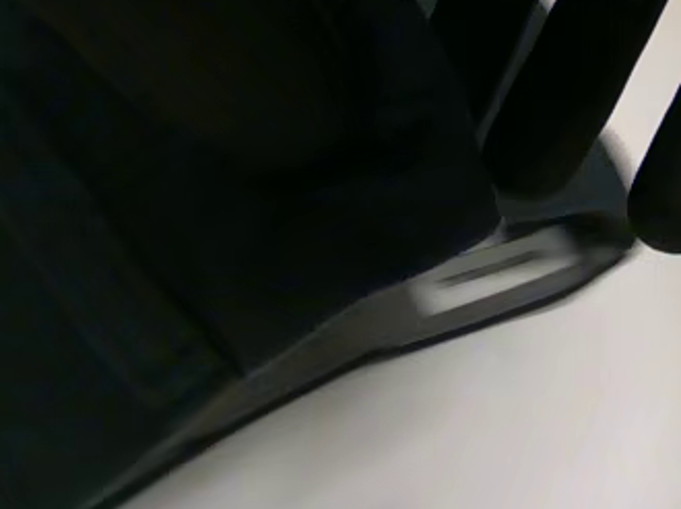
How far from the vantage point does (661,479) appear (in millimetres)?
304

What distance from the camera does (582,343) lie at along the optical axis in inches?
12.27

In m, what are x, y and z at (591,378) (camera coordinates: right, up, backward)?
(0.096, -0.048, -0.306)

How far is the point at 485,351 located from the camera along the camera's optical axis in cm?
28.2

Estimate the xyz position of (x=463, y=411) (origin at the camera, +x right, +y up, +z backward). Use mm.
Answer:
(40, -51, -265)

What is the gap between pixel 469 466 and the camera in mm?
256

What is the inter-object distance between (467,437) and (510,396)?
0.03 m

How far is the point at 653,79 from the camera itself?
44.2 cm

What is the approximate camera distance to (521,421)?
0.28m

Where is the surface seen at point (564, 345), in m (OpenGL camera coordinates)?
(0.086, -0.035, -0.306)

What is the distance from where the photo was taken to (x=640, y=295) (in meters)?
0.35

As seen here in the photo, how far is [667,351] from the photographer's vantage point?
0.34 meters

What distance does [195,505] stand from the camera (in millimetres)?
206

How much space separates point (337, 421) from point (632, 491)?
0.419 ft
